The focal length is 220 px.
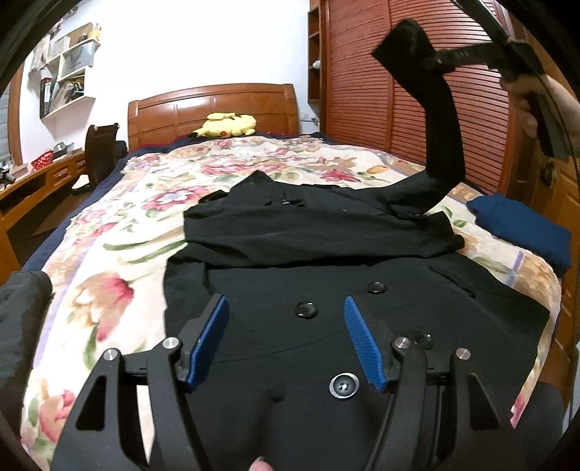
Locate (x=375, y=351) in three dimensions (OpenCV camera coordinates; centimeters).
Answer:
(3.2, 4.0, 7.0)

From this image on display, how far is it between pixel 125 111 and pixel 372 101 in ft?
6.005

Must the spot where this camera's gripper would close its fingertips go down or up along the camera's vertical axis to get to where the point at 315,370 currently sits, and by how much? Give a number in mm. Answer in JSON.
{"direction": "down", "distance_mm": 74}

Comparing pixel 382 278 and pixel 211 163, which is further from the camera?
pixel 211 163

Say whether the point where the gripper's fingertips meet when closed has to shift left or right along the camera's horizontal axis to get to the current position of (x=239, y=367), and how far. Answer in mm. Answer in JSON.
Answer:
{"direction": "left", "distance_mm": 42}

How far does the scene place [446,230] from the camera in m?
0.337

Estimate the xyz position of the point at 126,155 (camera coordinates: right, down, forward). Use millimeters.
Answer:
(-1141, -602, 1182)

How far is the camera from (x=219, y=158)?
3.514 feet

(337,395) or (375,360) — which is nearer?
(375,360)

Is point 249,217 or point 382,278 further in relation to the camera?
point 249,217

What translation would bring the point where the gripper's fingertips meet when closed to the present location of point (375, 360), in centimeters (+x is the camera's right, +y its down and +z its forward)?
(3.1, 0.8, -6.3)

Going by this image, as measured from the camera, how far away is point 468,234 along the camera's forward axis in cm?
38.2

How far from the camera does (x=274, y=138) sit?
60.17 inches

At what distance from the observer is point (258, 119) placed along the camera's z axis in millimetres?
1608

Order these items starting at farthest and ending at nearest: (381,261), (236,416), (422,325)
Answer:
(381,261) → (422,325) → (236,416)

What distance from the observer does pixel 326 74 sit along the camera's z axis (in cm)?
131.5

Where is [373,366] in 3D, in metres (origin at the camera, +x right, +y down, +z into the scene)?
(0.031, 0.046, 0.068)

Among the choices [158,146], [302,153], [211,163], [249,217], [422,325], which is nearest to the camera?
[422,325]

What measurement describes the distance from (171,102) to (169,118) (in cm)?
14.2

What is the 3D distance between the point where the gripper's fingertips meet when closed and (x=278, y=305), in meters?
0.114

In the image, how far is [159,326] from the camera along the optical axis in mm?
215

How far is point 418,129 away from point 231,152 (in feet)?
3.381

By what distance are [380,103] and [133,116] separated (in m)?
1.755

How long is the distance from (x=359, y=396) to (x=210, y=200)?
1.490 ft

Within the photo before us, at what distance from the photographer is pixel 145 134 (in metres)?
1.312

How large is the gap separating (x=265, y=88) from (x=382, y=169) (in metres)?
1.419

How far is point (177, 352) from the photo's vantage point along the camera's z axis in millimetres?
67
